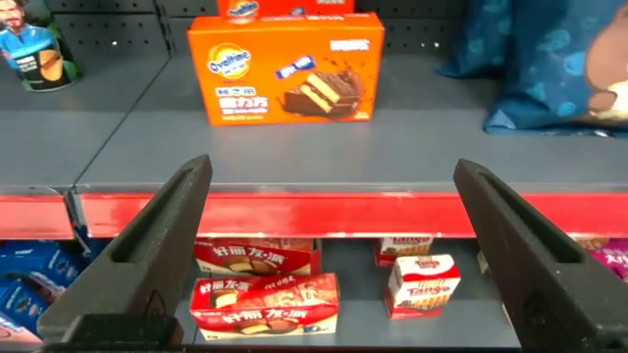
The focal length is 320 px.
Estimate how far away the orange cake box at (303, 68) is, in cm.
32.2
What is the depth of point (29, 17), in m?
0.35
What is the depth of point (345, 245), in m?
0.73
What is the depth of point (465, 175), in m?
0.12
